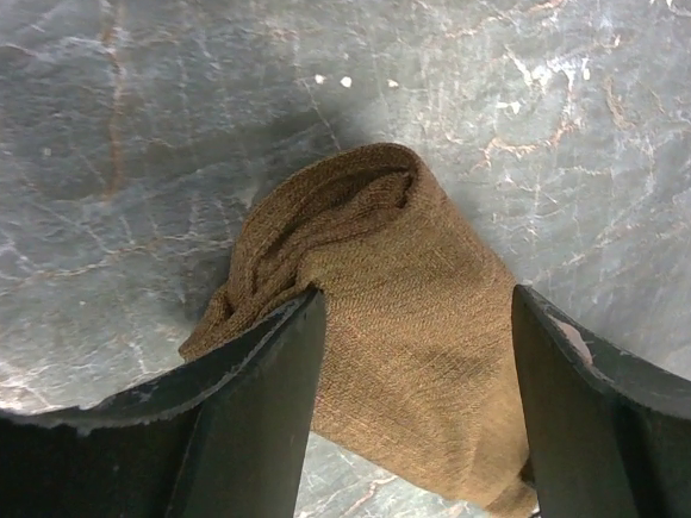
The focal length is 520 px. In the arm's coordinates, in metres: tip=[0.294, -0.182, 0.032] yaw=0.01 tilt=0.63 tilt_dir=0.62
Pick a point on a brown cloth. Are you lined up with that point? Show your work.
Brown cloth: pixel (359, 231)
Going straight down, the gripper lands at: (403, 286)
Error right in the image ≈ -0.011 m
Error up in the image ≈ 0.020 m
Image right, in the arm's axes = (cos(yaw), sin(yaw)) = (cos(0.01), sin(0.01)) = (1.000, 0.010)
Image up, in the arm's axes = (-sin(yaw), cos(yaw)) = (-0.010, 1.000)
Move = error right · image right + error up · image up = -0.011 · (1.000, 0.010) + 0.020 · (-0.010, 1.000) = (-0.011, 0.020) m
Target = tip + move = (0.294, -0.182) + (-0.011, 0.020) = (0.283, -0.162) m
Length of the move = √((-0.011)² + 0.020²) = 0.023 m
Lined up (within 0.02 m)? 0.023 ≥ 0.02, so no
